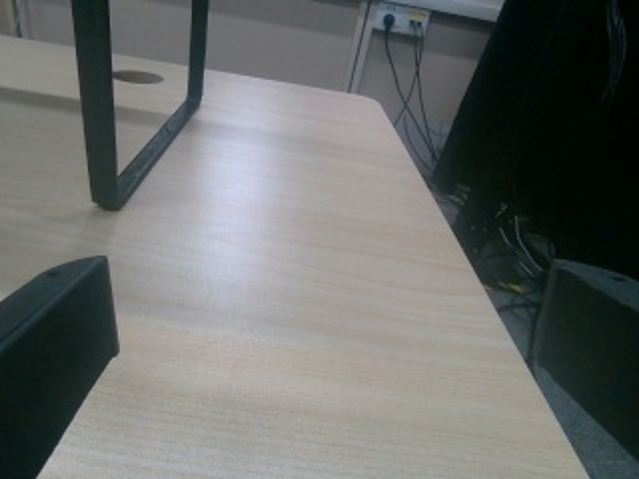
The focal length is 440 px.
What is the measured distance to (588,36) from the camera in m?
1.09

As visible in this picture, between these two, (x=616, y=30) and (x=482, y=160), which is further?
(x=482, y=160)

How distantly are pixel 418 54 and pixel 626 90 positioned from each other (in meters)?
0.65

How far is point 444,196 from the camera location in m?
1.41

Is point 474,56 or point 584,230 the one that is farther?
point 474,56

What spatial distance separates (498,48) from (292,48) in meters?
0.65

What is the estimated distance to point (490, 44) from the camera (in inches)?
47.92

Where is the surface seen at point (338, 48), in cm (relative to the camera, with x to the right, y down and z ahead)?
(6.2, -65.1, 149.6)

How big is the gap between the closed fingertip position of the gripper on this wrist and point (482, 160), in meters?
1.32

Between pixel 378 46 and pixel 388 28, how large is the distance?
0.06 m

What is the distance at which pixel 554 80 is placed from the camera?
1.13 meters

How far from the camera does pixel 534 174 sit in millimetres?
1249

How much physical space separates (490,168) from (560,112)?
8.24 inches

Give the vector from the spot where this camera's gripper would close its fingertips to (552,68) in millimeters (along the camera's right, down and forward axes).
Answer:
(568, -425, 1001)

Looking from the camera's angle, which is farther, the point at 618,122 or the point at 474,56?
the point at 474,56

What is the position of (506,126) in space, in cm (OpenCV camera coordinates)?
(50.4, -30.6, 122.7)

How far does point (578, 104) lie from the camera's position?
1.13m

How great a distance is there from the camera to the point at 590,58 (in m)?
1.09

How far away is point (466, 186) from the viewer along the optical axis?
54.20 inches

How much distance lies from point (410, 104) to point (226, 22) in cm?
69.6

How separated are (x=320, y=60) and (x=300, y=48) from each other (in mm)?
80

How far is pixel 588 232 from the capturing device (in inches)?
43.99

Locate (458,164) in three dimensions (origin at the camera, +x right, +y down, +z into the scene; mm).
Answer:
(415, -226, 1353)
